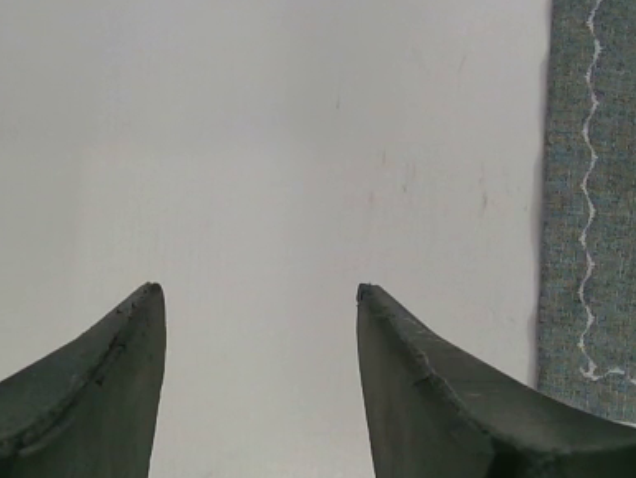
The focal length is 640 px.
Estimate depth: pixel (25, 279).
Roughly 31.0 cm
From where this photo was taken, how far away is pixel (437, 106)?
Roughly 28.9 cm
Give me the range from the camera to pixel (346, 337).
Roughly 29.3 cm
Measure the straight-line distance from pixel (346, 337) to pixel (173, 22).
Roughly 17.0 cm
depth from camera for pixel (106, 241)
Roughly 30.6 cm
